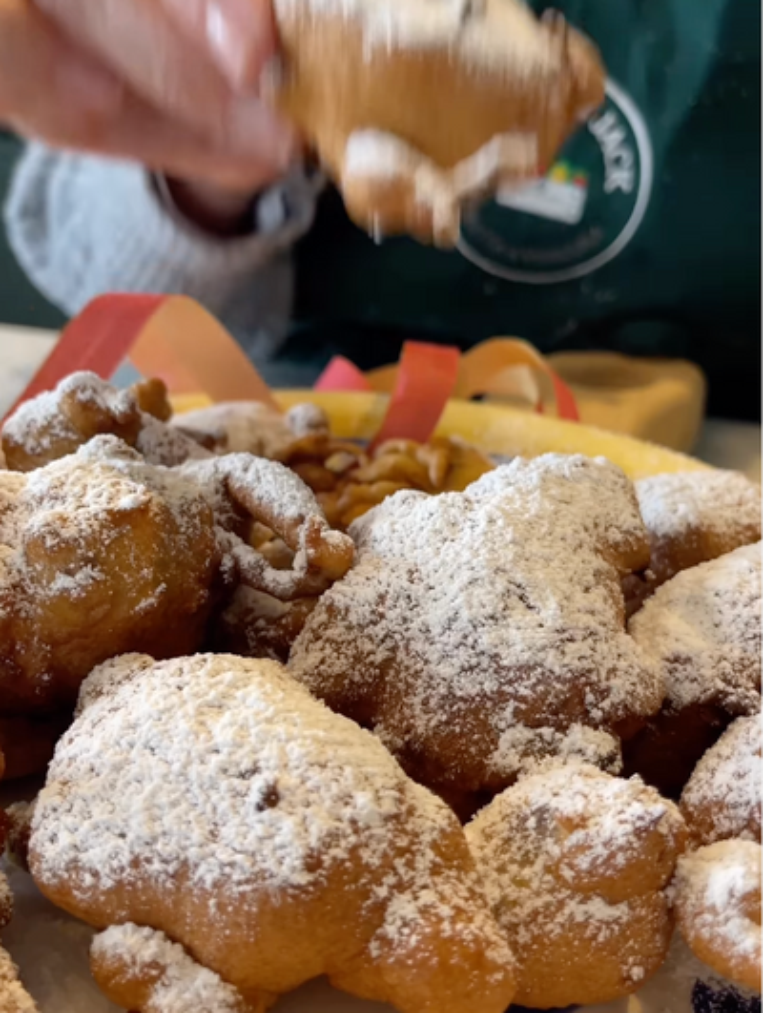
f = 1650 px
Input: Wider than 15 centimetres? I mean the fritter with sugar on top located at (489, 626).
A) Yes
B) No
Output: B
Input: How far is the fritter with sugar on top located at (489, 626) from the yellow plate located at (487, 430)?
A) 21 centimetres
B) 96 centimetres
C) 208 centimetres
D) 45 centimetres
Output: A
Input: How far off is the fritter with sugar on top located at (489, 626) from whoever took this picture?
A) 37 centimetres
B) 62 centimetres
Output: A
